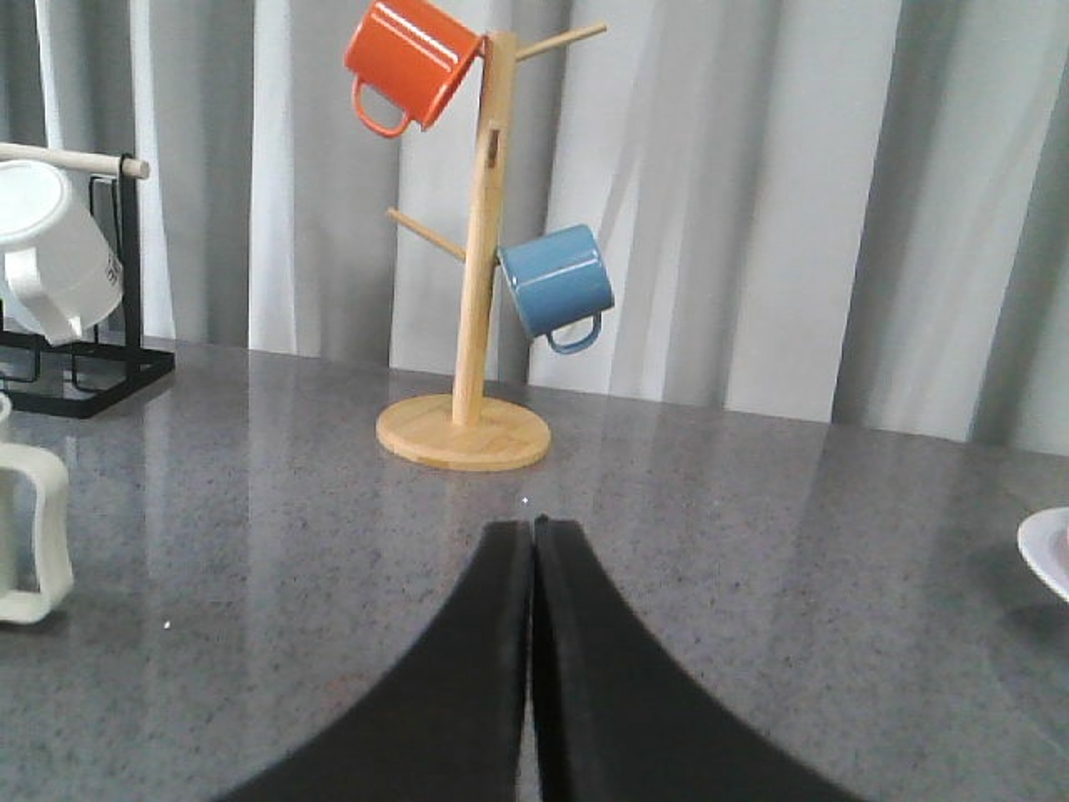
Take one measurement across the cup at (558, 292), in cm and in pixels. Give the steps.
True size ≈ 6.7 cm
Opposite edges: (516, 307), (606, 277)
Size in the image = √((606 − 516)² + (307 − 277)²) = 95 px
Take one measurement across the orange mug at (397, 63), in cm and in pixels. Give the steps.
True size ≈ 7.1 cm
Opposite edges: (353, 37), (450, 96)
Size in the image = √((450 − 353)² + (96 − 37)²) = 114 px
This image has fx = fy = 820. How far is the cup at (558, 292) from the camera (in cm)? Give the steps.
Distance = focal length × true size / size in the image = 820 × 6.7 / 95 = 57.8 cm
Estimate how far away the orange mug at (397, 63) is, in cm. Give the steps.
Distance = focal length × true size / size in the image = 820 × 7.1 / 114 = 51.1 cm
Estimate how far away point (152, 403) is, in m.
0.620
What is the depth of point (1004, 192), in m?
0.663
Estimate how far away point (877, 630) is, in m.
0.431
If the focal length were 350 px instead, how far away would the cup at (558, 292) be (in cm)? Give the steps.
Distance = focal length × true size / size in the image = 350 × 6.7 / 95 = 24.7 cm
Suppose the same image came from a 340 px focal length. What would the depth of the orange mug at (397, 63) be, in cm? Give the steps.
Distance = focal length × true size / size in the image = 340 × 7.1 / 114 = 21.2 cm
